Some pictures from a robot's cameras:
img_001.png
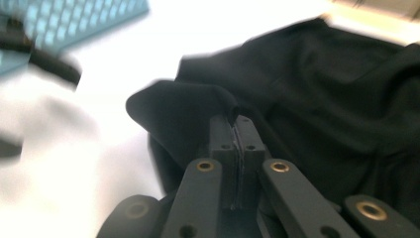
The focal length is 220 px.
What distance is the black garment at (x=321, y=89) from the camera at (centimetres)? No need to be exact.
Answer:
Approx. 20 cm.
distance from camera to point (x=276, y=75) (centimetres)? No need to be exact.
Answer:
Approx. 22 cm.
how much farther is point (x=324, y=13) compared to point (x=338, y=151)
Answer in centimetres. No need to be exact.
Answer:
Approx. 17 cm.
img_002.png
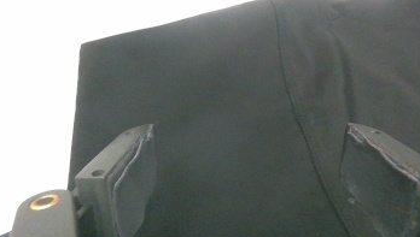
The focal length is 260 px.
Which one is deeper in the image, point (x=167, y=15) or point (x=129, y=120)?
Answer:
Point (x=167, y=15).
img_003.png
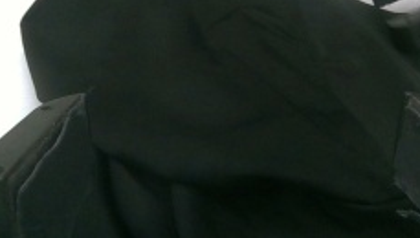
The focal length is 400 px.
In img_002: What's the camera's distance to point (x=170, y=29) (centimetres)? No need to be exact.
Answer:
Approx. 18 cm.
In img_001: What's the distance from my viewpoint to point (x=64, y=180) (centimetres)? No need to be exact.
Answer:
Approx. 17 cm.
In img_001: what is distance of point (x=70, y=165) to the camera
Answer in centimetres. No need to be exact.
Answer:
Approx. 18 cm.
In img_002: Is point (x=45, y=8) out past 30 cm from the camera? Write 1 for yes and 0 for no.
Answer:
0
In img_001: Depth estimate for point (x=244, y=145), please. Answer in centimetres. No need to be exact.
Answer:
Approx. 8 cm.
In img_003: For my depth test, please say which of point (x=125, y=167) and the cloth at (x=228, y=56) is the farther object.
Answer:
The cloth at (x=228, y=56).
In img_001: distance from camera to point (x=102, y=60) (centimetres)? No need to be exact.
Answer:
Approx. 27 cm.
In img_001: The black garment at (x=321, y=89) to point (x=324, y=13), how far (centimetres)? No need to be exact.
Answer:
Approx. 20 cm.
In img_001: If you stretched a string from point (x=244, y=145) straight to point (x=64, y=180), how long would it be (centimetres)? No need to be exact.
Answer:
Approx. 17 cm.
